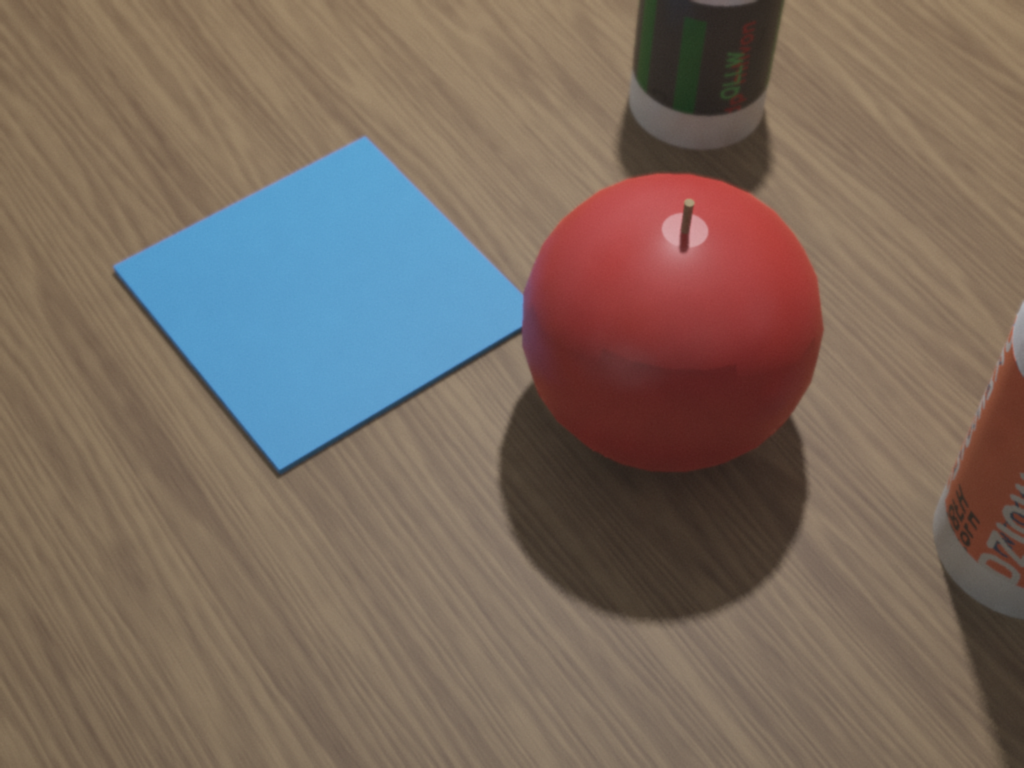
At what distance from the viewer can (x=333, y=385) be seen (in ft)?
1.56

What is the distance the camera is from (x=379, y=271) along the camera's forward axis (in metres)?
0.50

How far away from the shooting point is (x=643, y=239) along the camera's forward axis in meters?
0.41

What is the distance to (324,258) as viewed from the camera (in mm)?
503

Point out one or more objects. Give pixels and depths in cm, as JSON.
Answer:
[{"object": "tile", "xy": [324, 301], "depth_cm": 49.3}]

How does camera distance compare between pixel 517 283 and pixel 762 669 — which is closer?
pixel 762 669

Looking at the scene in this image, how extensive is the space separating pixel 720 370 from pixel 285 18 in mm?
243

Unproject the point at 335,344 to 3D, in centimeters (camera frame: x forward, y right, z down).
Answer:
(48.3, -5.2, -1.2)

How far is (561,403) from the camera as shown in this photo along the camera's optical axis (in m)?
0.43

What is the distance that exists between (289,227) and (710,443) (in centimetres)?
16.2

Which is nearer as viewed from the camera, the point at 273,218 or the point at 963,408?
the point at 963,408

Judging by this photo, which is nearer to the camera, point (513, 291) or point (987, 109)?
point (513, 291)

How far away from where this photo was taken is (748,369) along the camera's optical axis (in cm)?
41.1

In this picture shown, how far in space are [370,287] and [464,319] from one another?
0.102 ft

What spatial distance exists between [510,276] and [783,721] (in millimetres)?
162

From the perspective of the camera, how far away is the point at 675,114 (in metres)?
0.53

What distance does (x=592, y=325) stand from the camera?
41.3 centimetres

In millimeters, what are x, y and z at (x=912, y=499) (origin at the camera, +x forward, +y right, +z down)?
(458, 112, 32)
